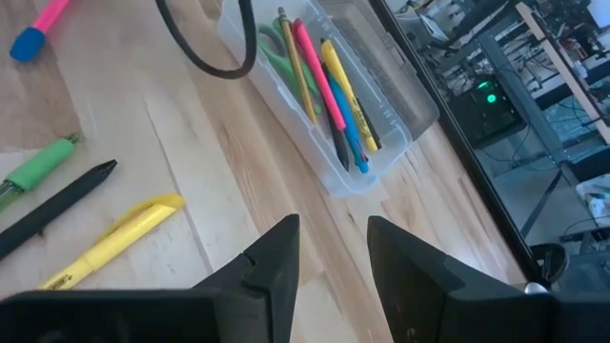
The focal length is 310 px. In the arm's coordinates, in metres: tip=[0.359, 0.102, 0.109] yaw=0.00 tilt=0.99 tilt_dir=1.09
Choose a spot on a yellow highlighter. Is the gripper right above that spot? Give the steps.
Yellow highlighter: pixel (143, 218)
Where the gripper would land: (208, 275)
Error right in the picture: about -0.047 m
Error up in the picture: about 0.027 m
Picture right, in the arm's axes = (cos(yaw), sin(yaw)) = (cos(0.00), sin(0.00)) = (1.000, 0.000)
Picture up, in the arm's axes = (-sin(yaw), cos(yaw)) = (0.000, 1.000)
Move = error right * picture right + error up * picture up = -0.047 * (1.000, 0.000) + 0.027 * (0.000, 1.000) = (-0.047, 0.027) m
Goal = tip + move = (0.359, 0.102) + (-0.047, 0.027) = (0.312, 0.129) m
Length of the move = sqrt((-0.047)^2 + 0.027^2) = 0.054 m
Lined up (within 0.02 m)? 0.054 >= 0.02, so no
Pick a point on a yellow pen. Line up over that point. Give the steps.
Yellow pen: pixel (329, 53)
Where the gripper would land: (208, 275)
Error right in the picture: about 0.093 m
Error up in the picture: about 0.243 m
Picture right, in the arm's axes = (cos(yaw), sin(yaw)) = (cos(0.00), sin(0.00)) = (1.000, 0.000)
Picture up, in the arm's axes = (-sin(yaw), cos(yaw)) = (0.000, 1.000)
Move = error right * picture right + error up * picture up = 0.093 * (1.000, 0.000) + 0.243 * (0.000, 1.000) = (0.093, 0.243) m
Goal = tip + move = (0.359, 0.102) + (0.093, 0.243) = (0.452, 0.345) m
Length of the move = sqrt(0.093^2 + 0.243^2) = 0.260 m
Lined up before the move (within 0.02 m)? 0.260 >= 0.02, so no
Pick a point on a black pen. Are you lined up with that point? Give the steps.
Black pen: pixel (30, 225)
Where the gripper would land: (208, 275)
Error right in the picture: about -0.097 m
Error up in the picture: about 0.014 m
Picture right, in the arm's axes = (cos(yaw), sin(yaw)) = (cos(0.00), sin(0.00)) = (1.000, 0.000)
Picture up, in the arm's axes = (-sin(yaw), cos(yaw)) = (0.000, 1.000)
Move = error right * picture right + error up * picture up = -0.097 * (1.000, 0.000) + 0.014 * (0.000, 1.000) = (-0.097, 0.014) m
Goal = tip + move = (0.359, 0.102) + (-0.097, 0.014) = (0.262, 0.116) m
Length of the move = sqrt((-0.097)^2 + 0.014^2) = 0.098 m
Lined up (within 0.02 m)? 0.098 >= 0.02, so no
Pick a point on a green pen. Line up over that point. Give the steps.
Green pen: pixel (26, 176)
Where the gripper would land: (208, 275)
Error right in the picture: about -0.106 m
Error up in the picture: about 0.038 m
Picture right, in the arm's axes = (cos(yaw), sin(yaw)) = (cos(0.00), sin(0.00)) = (1.000, 0.000)
Picture up, in the arm's axes = (-sin(yaw), cos(yaw)) = (0.000, 1.000)
Move = error right * picture right + error up * picture up = -0.106 * (1.000, 0.000) + 0.038 * (0.000, 1.000) = (-0.106, 0.038) m
Goal = tip + move = (0.359, 0.102) + (-0.106, 0.038) = (0.253, 0.140) m
Length of the move = sqrt((-0.106)^2 + 0.038^2) = 0.113 m
Lined up before the move (within 0.02 m)? 0.113 >= 0.02, so no
